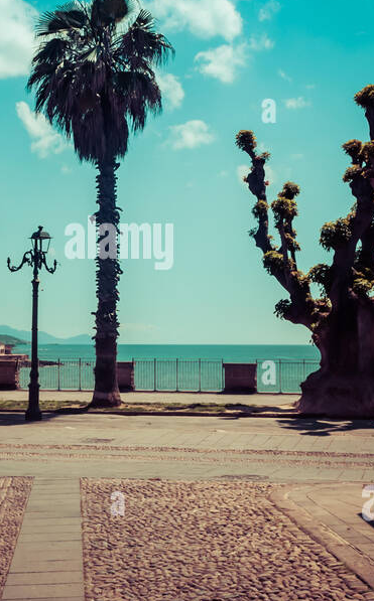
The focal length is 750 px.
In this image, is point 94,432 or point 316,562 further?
point 94,432

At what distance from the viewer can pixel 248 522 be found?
765 cm

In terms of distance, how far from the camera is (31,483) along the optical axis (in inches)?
387

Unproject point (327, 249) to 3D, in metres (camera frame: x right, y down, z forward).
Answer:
(3.91, -1.46, 21.54)

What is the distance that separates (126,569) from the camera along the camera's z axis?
5980mm

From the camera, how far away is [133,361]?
96.9 feet

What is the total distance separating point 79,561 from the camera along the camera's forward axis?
20.3 feet

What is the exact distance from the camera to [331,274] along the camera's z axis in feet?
71.0

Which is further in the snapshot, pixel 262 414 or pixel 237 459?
pixel 262 414

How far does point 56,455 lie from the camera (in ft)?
41.4

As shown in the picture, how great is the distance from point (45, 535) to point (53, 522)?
50 centimetres

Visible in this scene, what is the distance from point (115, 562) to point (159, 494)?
3.00 metres

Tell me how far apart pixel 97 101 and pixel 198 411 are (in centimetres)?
1008

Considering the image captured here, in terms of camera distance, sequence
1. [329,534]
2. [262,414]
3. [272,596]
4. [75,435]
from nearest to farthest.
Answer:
[272,596] → [329,534] → [75,435] → [262,414]

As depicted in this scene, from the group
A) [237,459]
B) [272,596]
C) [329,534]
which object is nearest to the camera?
[272,596]

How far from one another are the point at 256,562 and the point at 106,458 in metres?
6.46

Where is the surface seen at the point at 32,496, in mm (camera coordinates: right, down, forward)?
(-1867, 2370, 8909)

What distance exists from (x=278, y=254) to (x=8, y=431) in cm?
1006

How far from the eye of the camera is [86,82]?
2313 centimetres

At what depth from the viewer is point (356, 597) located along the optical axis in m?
5.37

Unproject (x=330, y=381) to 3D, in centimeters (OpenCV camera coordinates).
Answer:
(389, 221, 2102)

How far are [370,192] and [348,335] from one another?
4.00m

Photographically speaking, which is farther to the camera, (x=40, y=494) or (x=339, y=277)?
(x=339, y=277)
